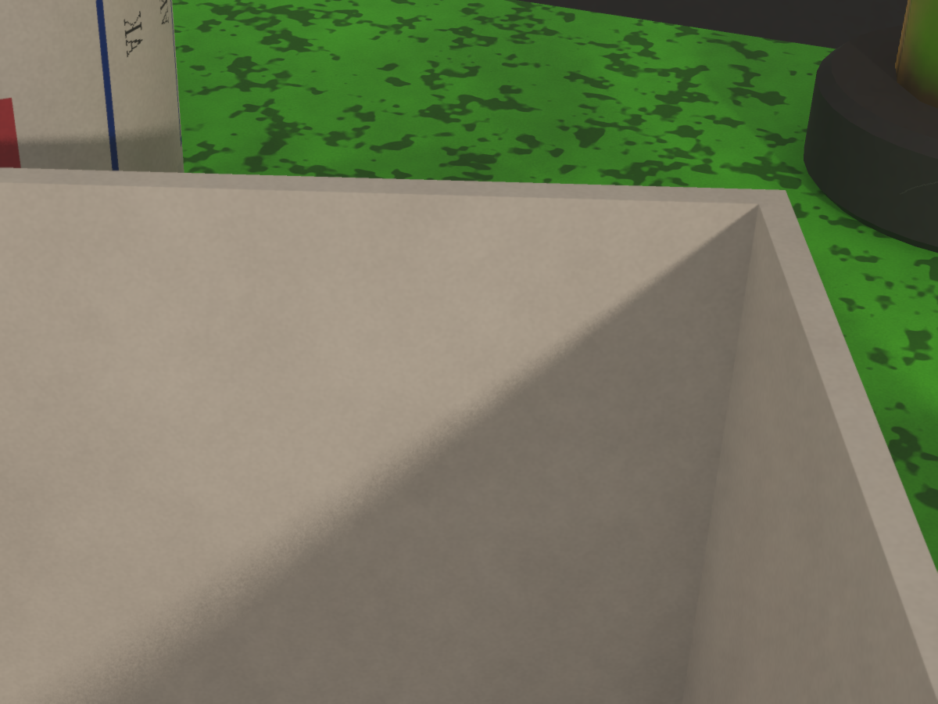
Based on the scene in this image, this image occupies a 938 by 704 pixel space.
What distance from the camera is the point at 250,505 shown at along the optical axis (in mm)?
250

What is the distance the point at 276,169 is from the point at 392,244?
277 mm

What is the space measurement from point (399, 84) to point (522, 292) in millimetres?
339

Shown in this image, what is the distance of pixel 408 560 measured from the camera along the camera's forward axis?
25.7 cm

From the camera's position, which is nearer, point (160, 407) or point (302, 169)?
point (160, 407)

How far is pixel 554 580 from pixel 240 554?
5.2 cm

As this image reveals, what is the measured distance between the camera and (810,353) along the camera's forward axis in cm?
19.0

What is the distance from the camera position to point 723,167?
0.51 meters

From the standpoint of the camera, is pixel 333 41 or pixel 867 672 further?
pixel 333 41

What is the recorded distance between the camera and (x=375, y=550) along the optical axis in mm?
255

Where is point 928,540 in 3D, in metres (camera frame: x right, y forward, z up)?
(0.103, 0.349, -0.042)

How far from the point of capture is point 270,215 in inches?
8.73

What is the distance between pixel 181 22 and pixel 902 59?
10.79 inches

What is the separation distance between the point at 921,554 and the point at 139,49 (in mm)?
170

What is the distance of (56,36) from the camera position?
254 mm

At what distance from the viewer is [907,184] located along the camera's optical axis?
17.91 inches

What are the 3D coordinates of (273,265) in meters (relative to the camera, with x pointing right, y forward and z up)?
(-0.028, 0.226, 0.013)

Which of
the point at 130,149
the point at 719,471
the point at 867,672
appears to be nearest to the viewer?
the point at 867,672

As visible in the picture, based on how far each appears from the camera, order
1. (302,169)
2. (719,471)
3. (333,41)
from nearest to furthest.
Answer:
(719,471)
(302,169)
(333,41)

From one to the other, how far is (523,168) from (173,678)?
26.7cm

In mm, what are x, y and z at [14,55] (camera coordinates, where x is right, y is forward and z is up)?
(-74, 252, 48)

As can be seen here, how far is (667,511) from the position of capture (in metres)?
0.25
